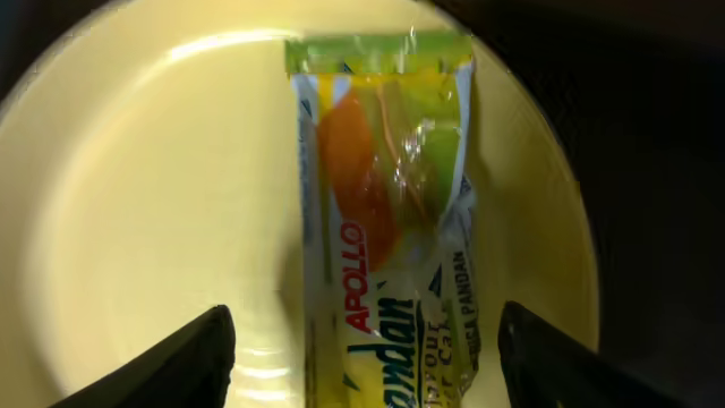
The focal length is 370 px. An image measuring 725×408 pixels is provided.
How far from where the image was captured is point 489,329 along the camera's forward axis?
0.105 meters

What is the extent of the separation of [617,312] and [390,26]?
0.106 meters

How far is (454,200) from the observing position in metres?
0.103

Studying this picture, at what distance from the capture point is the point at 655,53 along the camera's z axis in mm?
112

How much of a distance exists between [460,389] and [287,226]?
0.071 metres

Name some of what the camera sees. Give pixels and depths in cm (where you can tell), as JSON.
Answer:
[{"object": "pale-yellow plate", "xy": [148, 227], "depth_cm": 12.5}, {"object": "snack wrapper", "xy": [390, 204]}]

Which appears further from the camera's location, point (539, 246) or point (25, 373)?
point (25, 373)

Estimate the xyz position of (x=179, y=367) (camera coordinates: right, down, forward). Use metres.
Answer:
(-0.036, 0.033, 0.074)

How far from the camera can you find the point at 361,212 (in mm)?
109

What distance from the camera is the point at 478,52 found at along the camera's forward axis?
0.317ft

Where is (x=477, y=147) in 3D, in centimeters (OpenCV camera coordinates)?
(3.3, -1.5, 10.3)

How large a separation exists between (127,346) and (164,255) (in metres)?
0.033

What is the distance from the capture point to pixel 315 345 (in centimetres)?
11.2

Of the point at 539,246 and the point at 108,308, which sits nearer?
the point at 539,246

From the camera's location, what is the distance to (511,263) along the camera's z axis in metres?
0.104

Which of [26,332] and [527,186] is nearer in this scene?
[527,186]

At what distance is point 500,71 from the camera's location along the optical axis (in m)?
0.096

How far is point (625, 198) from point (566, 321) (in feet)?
0.145
